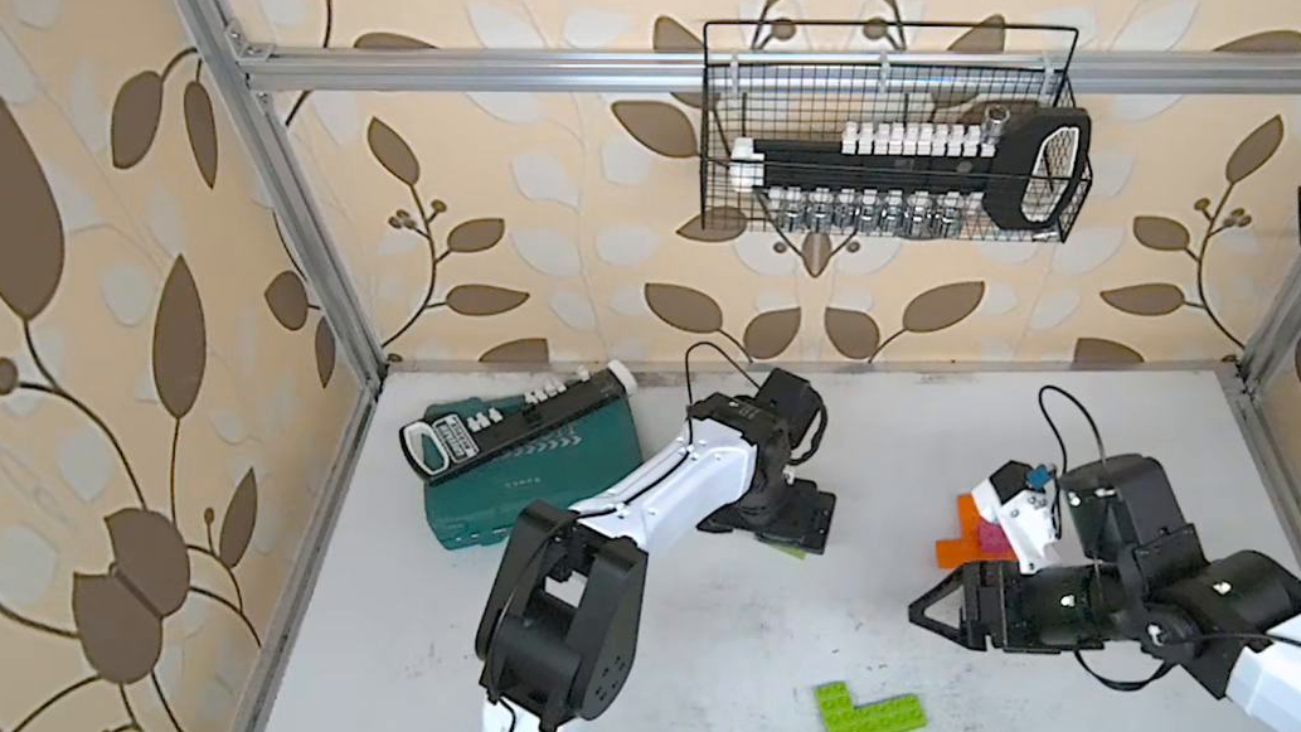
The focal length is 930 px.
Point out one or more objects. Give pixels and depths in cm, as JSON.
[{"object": "black bit holder on case", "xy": [433, 445], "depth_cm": 106.8}]
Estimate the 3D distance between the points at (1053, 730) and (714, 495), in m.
0.450
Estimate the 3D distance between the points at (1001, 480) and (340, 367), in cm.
88.6
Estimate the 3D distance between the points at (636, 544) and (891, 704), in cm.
41.7
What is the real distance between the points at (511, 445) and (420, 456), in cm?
10.6
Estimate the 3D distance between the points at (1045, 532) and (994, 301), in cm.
54.3
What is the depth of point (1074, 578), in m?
0.664
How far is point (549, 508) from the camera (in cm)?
62.6
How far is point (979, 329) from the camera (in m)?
1.215
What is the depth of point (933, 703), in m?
0.933
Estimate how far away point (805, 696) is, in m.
0.937
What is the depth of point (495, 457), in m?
1.063
